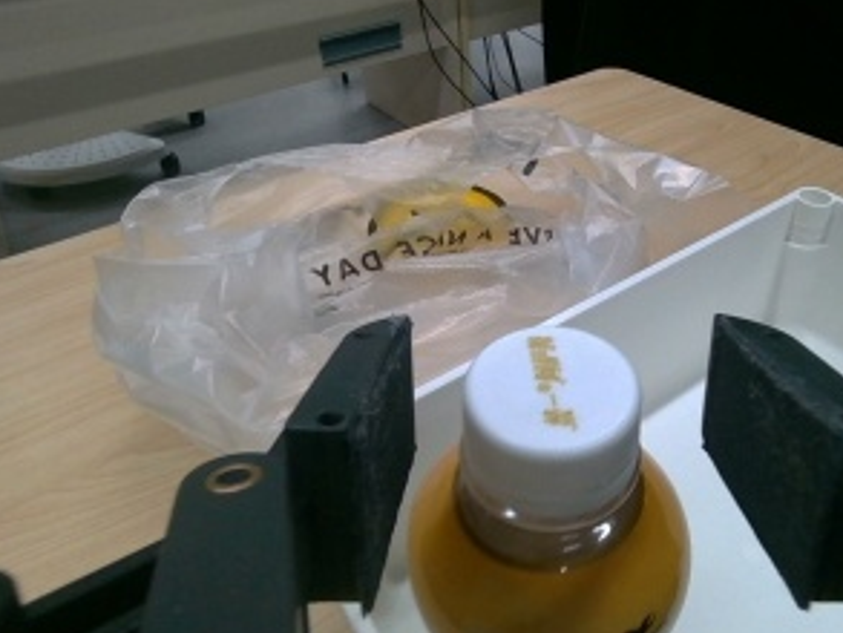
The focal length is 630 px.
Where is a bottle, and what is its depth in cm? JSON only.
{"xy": [545, 513], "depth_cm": 8.3}
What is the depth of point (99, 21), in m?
1.180
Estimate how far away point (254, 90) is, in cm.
141.6
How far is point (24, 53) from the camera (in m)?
1.138
